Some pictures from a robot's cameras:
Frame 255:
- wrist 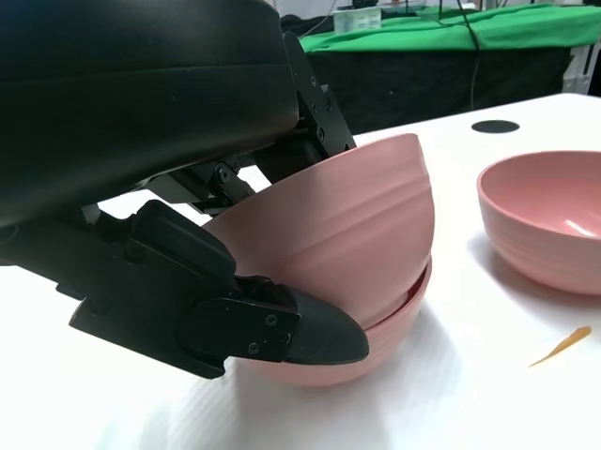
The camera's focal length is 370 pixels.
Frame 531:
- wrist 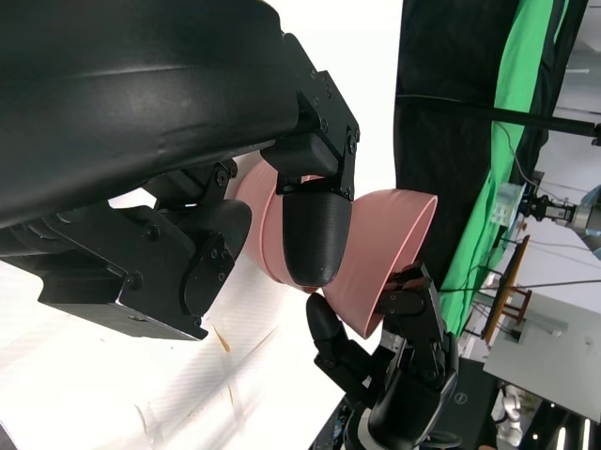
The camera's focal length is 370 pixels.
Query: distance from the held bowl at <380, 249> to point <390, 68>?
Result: ~0.362 meters
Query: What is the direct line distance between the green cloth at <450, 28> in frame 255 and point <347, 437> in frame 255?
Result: roughly 0.890 meters
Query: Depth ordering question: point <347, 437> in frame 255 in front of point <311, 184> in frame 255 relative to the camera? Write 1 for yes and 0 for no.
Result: 0
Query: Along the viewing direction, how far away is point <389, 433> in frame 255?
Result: 0.168 meters from the camera.
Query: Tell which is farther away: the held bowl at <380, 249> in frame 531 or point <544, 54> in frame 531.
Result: Point <544, 54> in frame 531 is deeper.
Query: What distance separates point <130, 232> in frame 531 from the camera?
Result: The depth is 0.082 meters.
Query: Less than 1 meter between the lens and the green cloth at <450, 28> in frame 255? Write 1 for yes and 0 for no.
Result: 1
